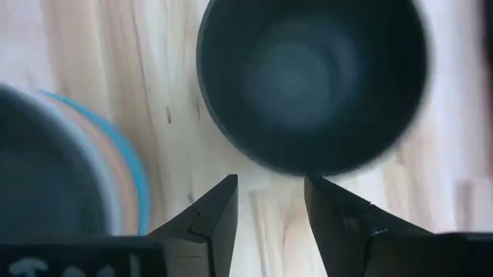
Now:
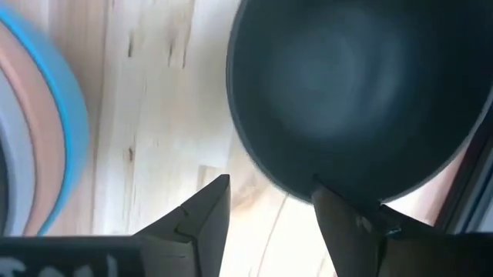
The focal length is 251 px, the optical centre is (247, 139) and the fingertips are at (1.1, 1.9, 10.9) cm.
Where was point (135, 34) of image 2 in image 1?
[169, 105]
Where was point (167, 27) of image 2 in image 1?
[191, 94]
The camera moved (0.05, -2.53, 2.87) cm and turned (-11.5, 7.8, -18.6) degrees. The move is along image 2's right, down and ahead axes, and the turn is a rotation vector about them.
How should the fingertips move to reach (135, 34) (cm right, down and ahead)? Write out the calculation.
Match in image 1: (169, 105)
Lens distortion: small
Corrected for the turn = (169, 105) rotated by (11.5, -7.8, 18.6) degrees = (150, 17)
Shift in y = 17 − 34 = -17 px
Pixels from centre = 17 − 139 = -122 px
Depth = (focal length × move down − pixels from centre × move ahead) ÷ shift = (251 × (-2.53) − (-122) × 2.87) ÷ (-17) = (-635.03 − (-350.14)) ÷ (-17) = -284.89 ÷ (-17) = 16.8 cm
Right of the camera ≈ -7.6 cm
Down from the camera ≈ -7.2 cm
Offset = (right, down, depth) − fingertips = (-7.6, -7.2, 16.8) − (1.1, 1.9, 10.9) = (-8.7, -9.1, 5.9) cm
If I closed now, would that point be between the fingertips? no
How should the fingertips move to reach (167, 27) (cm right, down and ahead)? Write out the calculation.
Match in image 1: (191, 94)
Lens distortion: small, but the shift is too small to rely on once the turn is undone
Estimated depth ≈ 17.2 cm
Right of the camera = (x − centre x) × depth ÷ focal length = (167 − 247) × 17.2 ÷ 251 = -5.5 cm
Down from the camera = (y − centre y) × depth ÷ focal length = (27 − 139) × 17.2 ÷ 251 = -7.7 cm
Offset = (right, down, depth) − fingertips = (-5.5, -7.7, 17.2) − (1.1, 1.9, 10.9) = (-6.6, -9.6, 6.3) cm
If I closed now, would that point be between the fingertips? no
